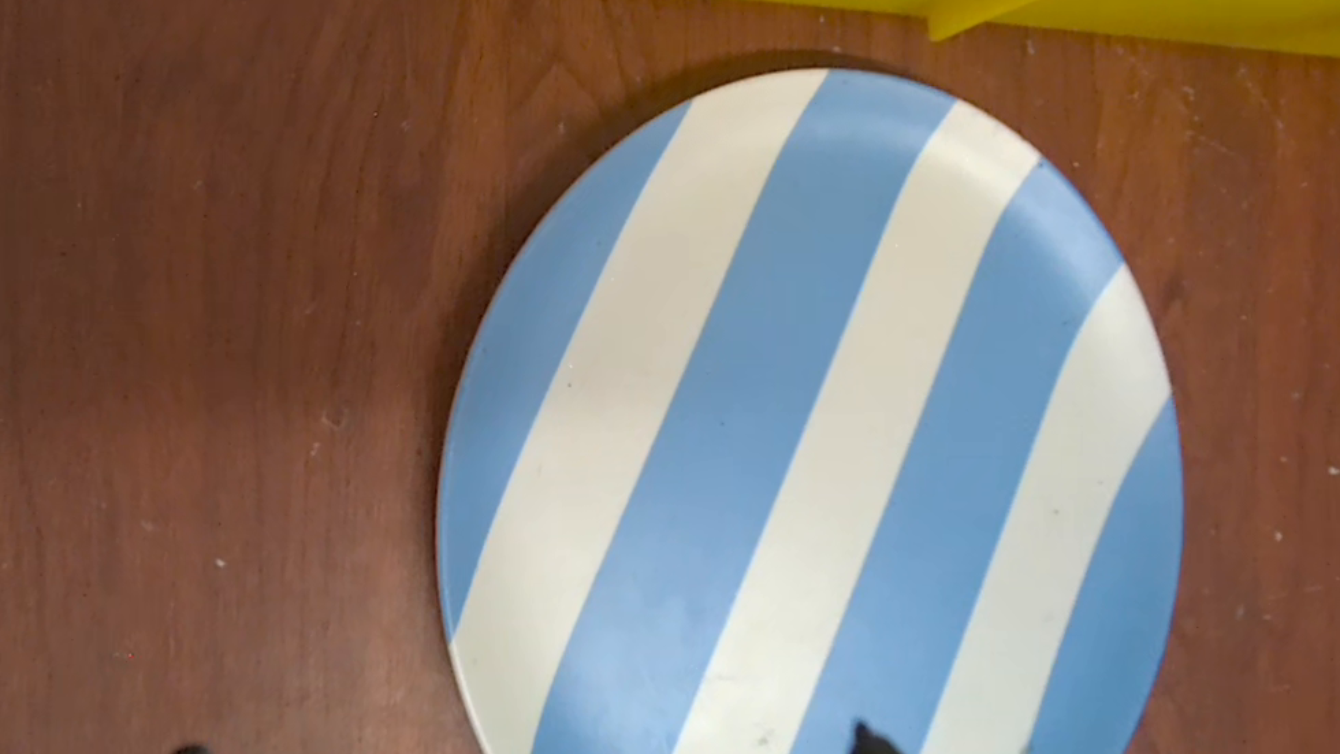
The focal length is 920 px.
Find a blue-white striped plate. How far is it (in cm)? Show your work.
Pixel: (808, 468)
Edge pixels: (461, 689), (1155, 336)
Size in pixels = √((1155 − 461)² + (689 − 336)²) = 779 px
Actual size ≈ 20.4 cm
Depth = focal length × actual size ÷ size in pixels = 920 × 20.4 ÷ 779 = 24.1 cm
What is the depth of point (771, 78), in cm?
22.6
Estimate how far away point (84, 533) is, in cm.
19.3
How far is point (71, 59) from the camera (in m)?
0.196
